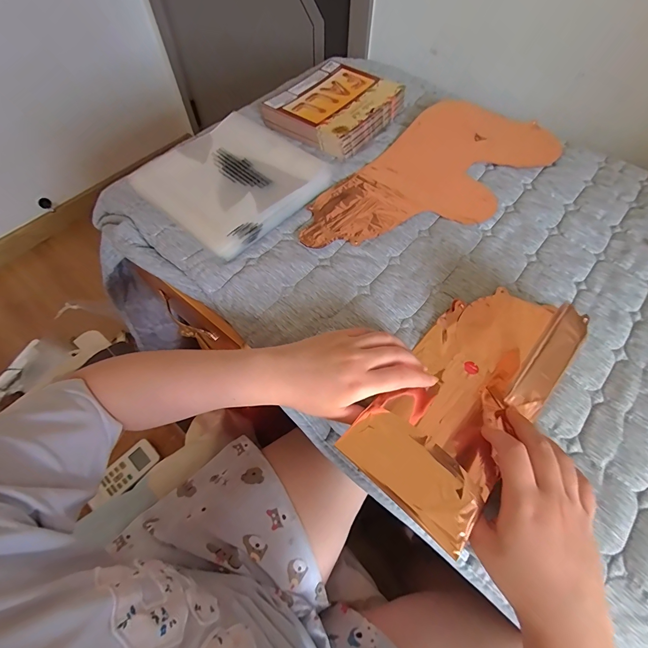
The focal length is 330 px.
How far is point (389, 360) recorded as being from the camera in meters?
0.318

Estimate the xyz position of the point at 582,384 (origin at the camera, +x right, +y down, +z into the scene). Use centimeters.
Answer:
(27.2, 6.3, 35.0)

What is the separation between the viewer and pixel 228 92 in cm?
146.8

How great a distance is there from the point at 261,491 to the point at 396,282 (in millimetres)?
338

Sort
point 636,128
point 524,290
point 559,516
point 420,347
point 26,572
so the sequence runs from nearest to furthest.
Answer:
1. point 26,572
2. point 559,516
3. point 420,347
4. point 524,290
5. point 636,128

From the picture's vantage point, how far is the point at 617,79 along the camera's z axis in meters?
0.618

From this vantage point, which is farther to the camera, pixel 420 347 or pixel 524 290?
pixel 524 290

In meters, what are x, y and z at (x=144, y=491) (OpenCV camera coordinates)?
(-0.297, 0.277, 0.552)

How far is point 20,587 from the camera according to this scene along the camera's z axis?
0.200 m

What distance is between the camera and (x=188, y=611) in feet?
0.918

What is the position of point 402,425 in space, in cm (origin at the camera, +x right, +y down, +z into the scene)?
(7.5, 9.6, 31.7)

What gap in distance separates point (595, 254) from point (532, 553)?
383 millimetres

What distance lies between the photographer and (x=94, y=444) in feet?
1.037

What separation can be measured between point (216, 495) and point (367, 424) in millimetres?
294

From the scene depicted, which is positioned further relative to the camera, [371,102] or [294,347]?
[371,102]

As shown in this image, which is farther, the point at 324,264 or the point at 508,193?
the point at 508,193

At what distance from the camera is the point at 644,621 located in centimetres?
25.9

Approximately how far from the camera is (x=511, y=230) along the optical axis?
1.501 ft

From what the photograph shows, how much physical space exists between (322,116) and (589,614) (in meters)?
0.647

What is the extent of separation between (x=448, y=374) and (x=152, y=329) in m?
0.585

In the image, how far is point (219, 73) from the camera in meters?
1.392

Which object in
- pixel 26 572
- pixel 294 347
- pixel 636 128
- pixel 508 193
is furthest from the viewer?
pixel 636 128

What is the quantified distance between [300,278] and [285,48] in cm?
144.2
